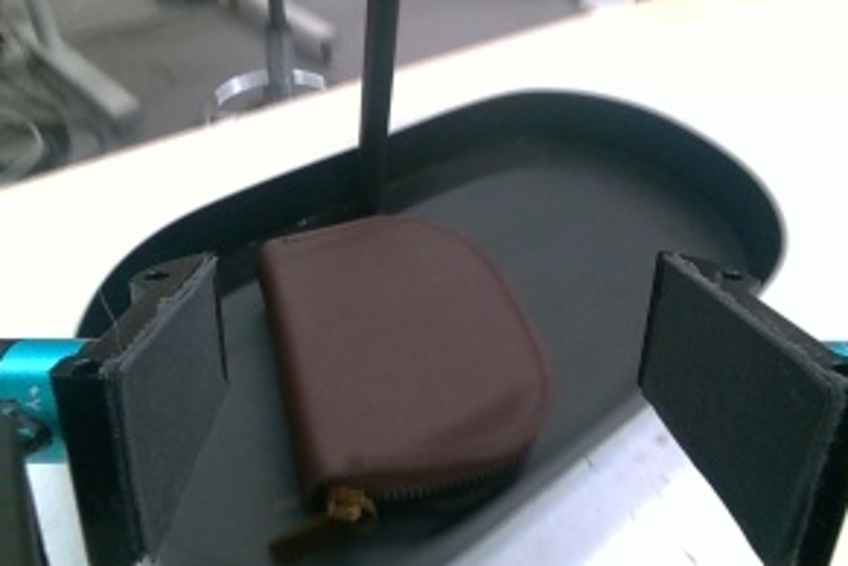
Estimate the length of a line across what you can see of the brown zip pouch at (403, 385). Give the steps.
Physical size ~ 8.2 cm
Endpoints: (282, 391), (544, 380)
Size in the image = sqrt((544 - 282)**2 + (391 - 380)**2) = 262 px
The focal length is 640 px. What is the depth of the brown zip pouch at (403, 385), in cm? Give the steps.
Distance from the camera = focal length * physical size / size in the image = 640 * 8.2 / 262 = 20.0 cm
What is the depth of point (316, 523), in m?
0.19
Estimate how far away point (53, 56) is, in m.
1.54
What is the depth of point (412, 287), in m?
0.22
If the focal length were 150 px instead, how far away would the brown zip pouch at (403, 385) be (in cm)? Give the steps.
Distance from the camera = focal length * physical size / size in the image = 150 * 8.2 / 262 = 4.7 cm
